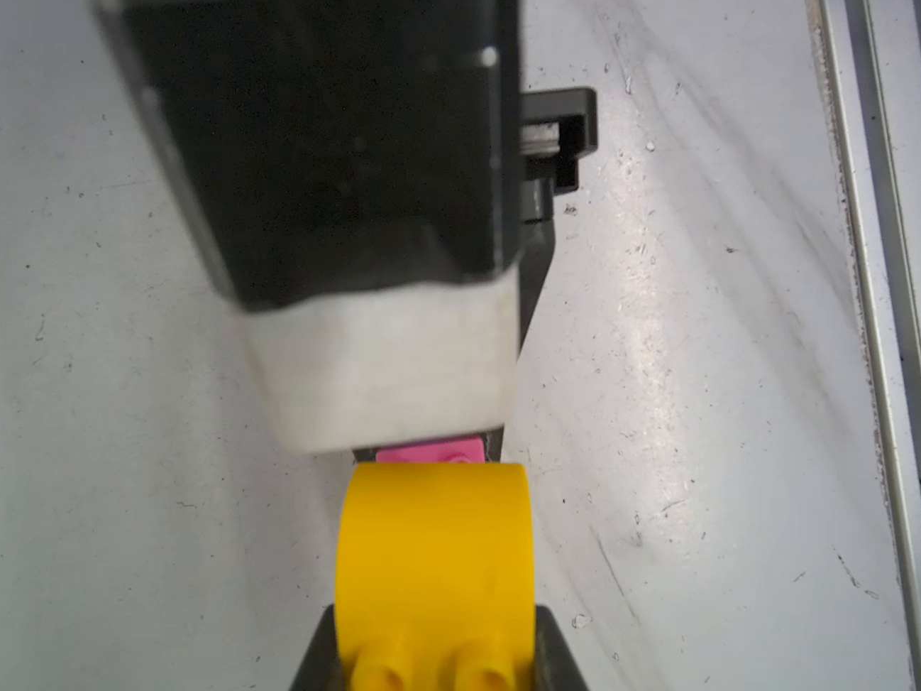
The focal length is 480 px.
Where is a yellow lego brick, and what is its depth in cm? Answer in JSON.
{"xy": [433, 549], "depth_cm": 7.5}
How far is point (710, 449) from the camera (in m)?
0.20
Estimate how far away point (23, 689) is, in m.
0.19
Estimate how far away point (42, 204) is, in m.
0.19
